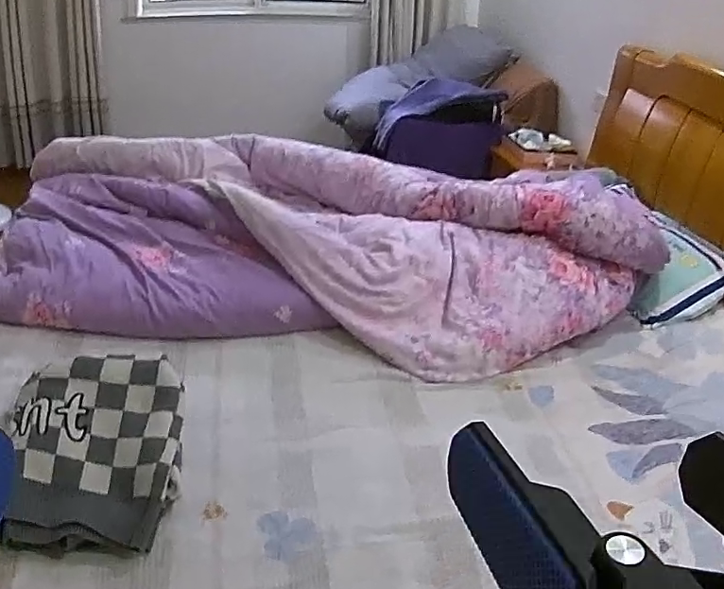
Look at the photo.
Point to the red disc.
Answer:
not visible
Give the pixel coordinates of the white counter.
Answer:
white counter not found
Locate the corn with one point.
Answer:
not visible
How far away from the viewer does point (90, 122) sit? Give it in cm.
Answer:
299.0 cm
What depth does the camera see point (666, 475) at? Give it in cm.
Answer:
92.7 cm
